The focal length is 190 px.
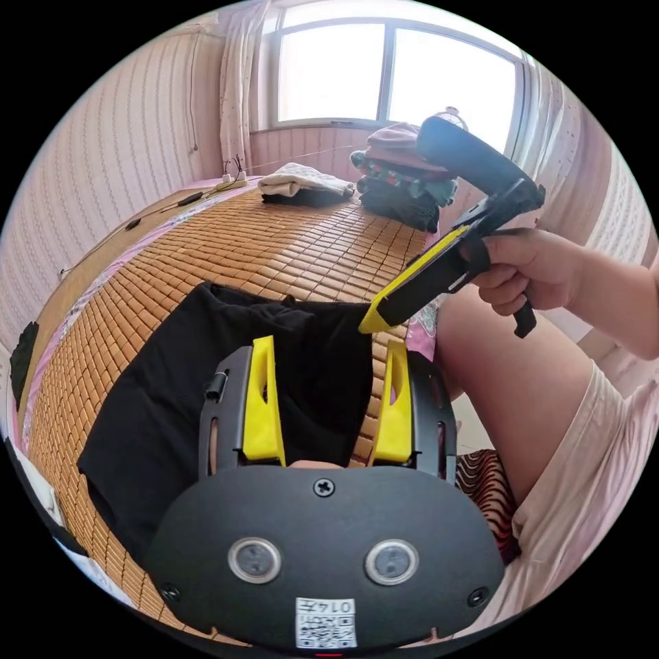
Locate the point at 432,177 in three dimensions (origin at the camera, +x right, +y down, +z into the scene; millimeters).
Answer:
(312, -500, 440)

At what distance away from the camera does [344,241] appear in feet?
1.510

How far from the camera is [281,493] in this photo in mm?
41

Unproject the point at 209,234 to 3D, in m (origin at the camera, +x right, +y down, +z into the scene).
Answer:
(-0.396, -0.323, 0.494)

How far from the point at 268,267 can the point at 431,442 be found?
405mm

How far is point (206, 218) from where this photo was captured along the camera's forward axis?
1.926ft

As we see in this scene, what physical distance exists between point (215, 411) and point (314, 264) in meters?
0.371

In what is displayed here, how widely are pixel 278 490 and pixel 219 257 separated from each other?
20.10 inches

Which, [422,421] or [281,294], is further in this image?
[281,294]

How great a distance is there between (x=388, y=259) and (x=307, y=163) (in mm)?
1611

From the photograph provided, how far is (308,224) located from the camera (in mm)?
525

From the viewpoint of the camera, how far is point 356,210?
0.622m

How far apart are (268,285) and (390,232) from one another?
0.409 m

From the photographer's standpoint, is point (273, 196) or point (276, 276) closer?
point (276, 276)

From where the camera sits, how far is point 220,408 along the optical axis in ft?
0.224

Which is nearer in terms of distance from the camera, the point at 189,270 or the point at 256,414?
the point at 256,414

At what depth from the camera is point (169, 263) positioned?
402 millimetres

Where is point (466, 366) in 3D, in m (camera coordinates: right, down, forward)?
(0.195, 0.045, 0.243)

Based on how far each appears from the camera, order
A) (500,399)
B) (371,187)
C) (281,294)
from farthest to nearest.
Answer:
(371,187), (281,294), (500,399)

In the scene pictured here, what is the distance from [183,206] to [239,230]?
72.8 centimetres

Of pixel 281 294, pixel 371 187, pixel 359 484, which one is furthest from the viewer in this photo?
pixel 371 187

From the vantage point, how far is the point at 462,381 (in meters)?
0.254

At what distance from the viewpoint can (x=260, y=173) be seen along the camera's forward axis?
141.1cm
